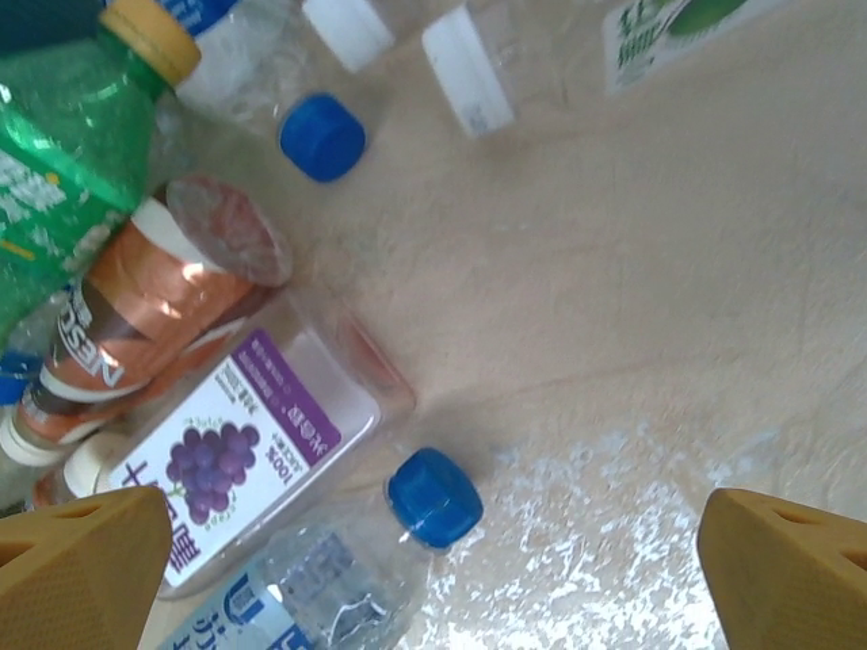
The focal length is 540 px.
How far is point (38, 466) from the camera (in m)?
0.246
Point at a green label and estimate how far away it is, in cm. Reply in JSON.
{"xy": [56, 226], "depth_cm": 17.0}
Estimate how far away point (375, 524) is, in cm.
19.8
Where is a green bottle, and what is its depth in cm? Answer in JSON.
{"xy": [76, 100], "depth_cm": 16.9}
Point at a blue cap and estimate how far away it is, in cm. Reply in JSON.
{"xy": [435, 500], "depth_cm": 17.5}
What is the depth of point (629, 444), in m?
0.191
